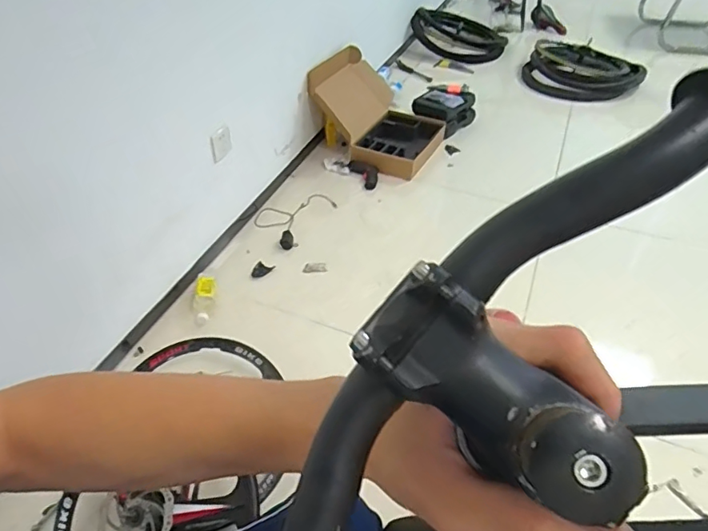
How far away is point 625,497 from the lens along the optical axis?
161 millimetres

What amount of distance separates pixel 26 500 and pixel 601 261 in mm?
2117

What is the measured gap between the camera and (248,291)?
1593 millimetres

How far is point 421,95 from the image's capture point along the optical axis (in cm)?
234.2

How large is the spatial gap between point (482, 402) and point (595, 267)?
2263mm

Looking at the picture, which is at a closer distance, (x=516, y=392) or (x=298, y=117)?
(x=516, y=392)

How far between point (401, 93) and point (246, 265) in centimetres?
132.9

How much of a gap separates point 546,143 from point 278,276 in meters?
1.318

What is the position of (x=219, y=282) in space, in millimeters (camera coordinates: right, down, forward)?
(-419, 53, 1594)

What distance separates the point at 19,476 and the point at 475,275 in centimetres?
28.1

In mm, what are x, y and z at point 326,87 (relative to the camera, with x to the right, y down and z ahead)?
(-114, -706, 2069)

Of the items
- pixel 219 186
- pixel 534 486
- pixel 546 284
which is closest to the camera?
pixel 534 486

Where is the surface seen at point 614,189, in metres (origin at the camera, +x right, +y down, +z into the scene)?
(0.088, -0.026, 0.186)

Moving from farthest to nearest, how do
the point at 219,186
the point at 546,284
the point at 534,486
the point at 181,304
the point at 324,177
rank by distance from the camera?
the point at 546,284, the point at 324,177, the point at 219,186, the point at 181,304, the point at 534,486

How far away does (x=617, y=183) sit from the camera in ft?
0.609

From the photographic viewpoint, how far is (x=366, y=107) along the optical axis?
86.36 inches

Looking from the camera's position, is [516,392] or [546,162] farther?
[546,162]

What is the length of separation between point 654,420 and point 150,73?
1.248 metres

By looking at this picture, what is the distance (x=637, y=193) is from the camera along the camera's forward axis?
0.186 meters

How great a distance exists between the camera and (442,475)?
0.206 m

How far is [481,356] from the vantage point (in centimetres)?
17.5

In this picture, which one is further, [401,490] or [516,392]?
[401,490]

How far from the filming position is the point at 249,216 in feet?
5.832
